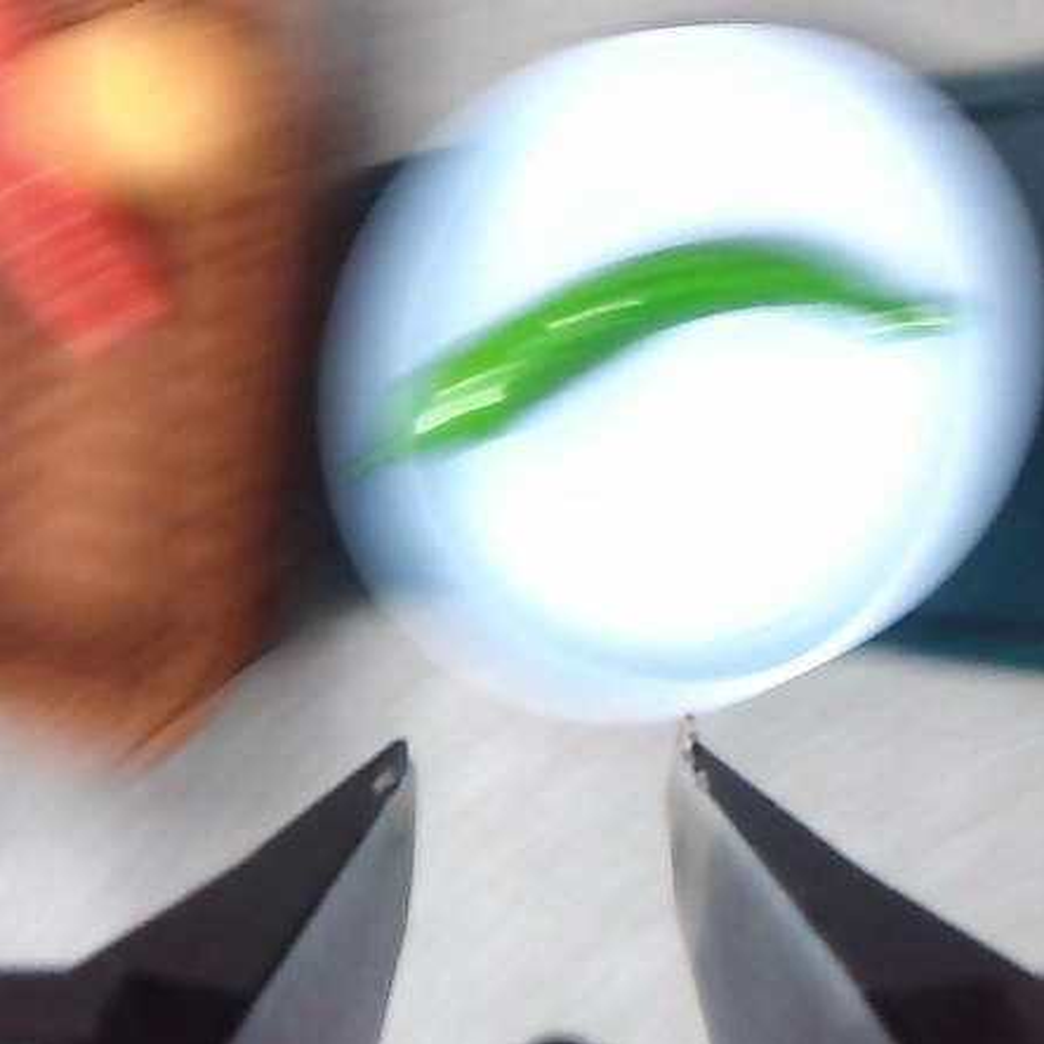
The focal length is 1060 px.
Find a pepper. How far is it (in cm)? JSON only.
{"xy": [618, 331], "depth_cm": 31.3}
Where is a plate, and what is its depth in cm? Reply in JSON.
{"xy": [717, 569], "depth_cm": 31.5}
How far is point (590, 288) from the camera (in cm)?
30.9
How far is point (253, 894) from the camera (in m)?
0.091
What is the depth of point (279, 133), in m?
0.353
